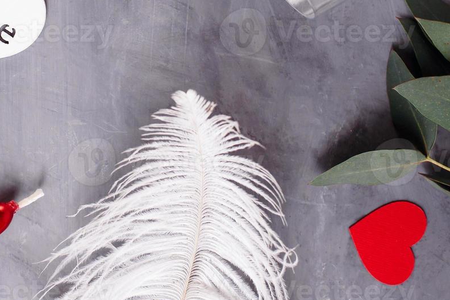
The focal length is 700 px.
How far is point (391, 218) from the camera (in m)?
0.404
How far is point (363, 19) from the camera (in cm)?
40.3
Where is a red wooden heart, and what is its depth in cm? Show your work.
Pixel: (389, 240)
Edge pixels: (376, 279), (403, 200)
Span in pixels = √((403 - 376)² + (279 - 200)²) = 83 px
True span ≈ 4.8 cm
Depth = focal length · true span / span in pixels = 700 · 4.8 / 83 = 40.5 cm
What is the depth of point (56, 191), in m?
0.405
